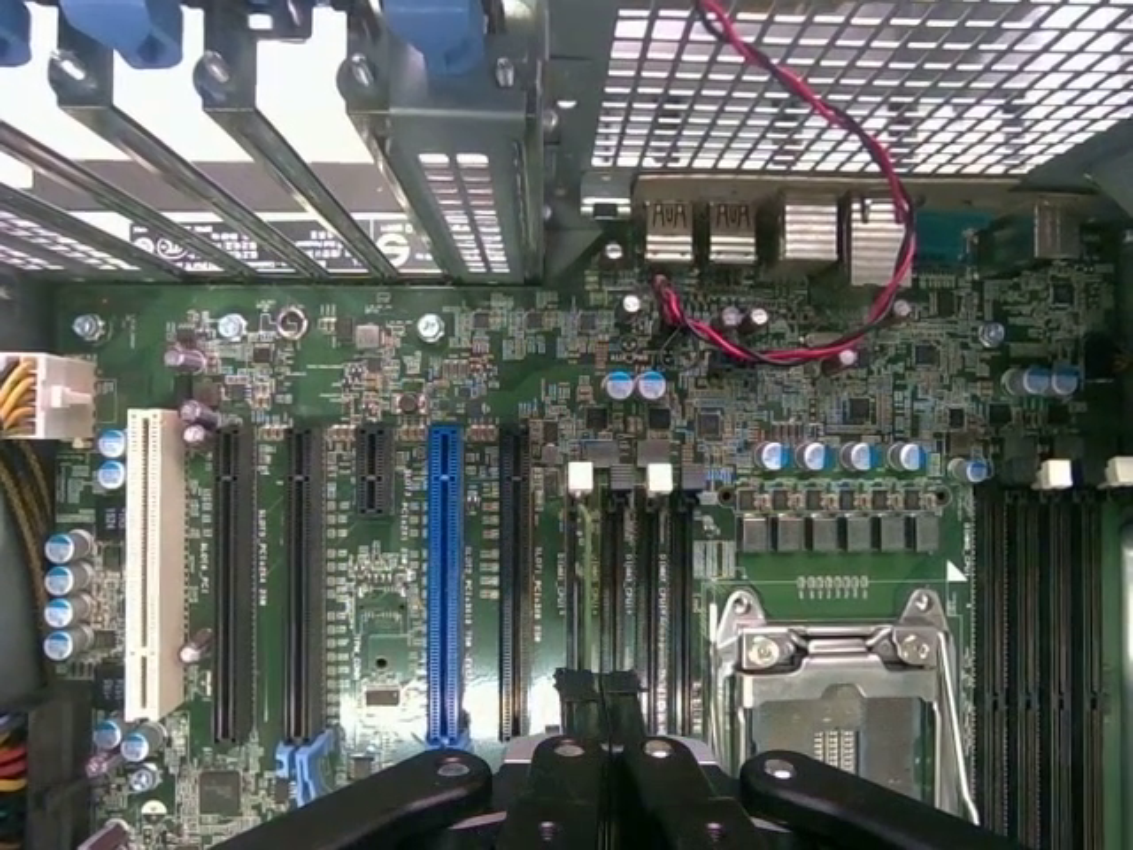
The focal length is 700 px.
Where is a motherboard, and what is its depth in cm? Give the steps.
Position in the image: (427, 496)
Edges: (83, 567), (976, 524)
Size in the image = sqrt((976 - 83)**2 + (567 - 524)**2) = 894 px
Physical size ~ 26.9 cm
Depth = focal length * physical size / size in the image = 700 * 26.9 / 894 = 21.1 cm
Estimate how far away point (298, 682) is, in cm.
20.4
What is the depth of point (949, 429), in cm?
21.4
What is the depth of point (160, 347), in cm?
20.6
